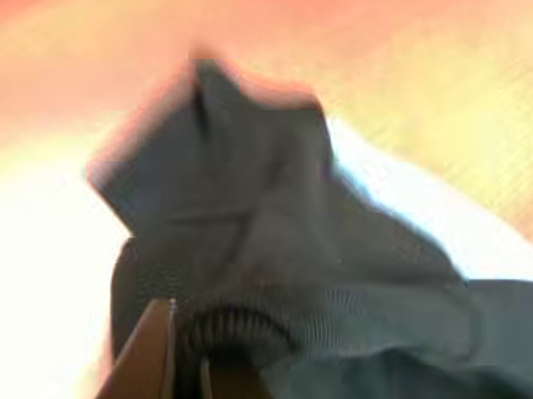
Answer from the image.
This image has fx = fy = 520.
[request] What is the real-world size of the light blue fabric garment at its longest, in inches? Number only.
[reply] 7
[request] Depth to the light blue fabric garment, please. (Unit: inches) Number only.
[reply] 16
